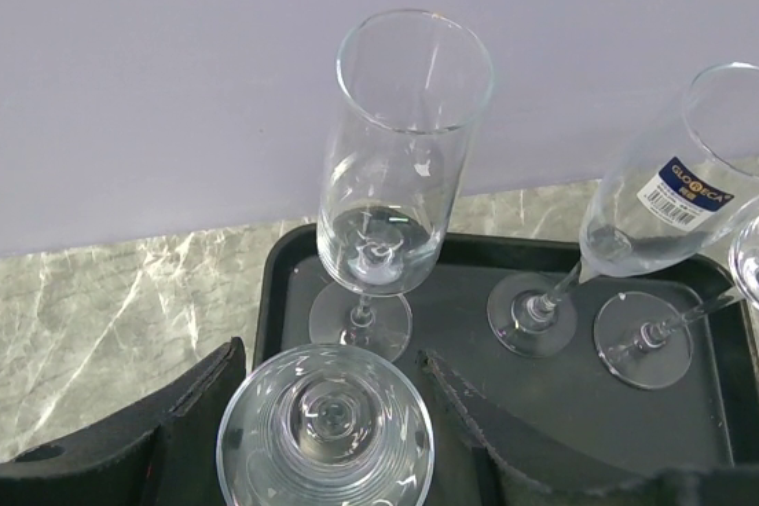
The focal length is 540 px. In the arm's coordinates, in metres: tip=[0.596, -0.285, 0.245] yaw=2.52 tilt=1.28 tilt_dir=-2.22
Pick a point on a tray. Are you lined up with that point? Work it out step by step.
Tray: at (708, 421)
Spot straight below the gripper: (318, 453)
Offset right in the picture ~ 0.271 m
Offset up in the picture ~ 0.025 m
Picture right, in the arm's axes = (cos(yaw), sin(yaw)) = (cos(2.52), sin(2.52)) = (-0.813, 0.582)
Picture up, in the arm's axes = (-sin(yaw), cos(yaw)) = (-0.582, -0.813)
Move = offset right * picture right + offset up * picture up = 0.271 * (-0.813, 0.582) + 0.025 * (-0.582, -0.813) = (-0.235, 0.137) m
New position = tip + move = (0.596, -0.285) + (-0.235, 0.137) = (0.361, -0.148) m
Length of the move = sqrt((-0.235)**2 + 0.137**2) = 0.272 m
Lined up (within 0.02 m)? 0.272 >= 0.02, so no
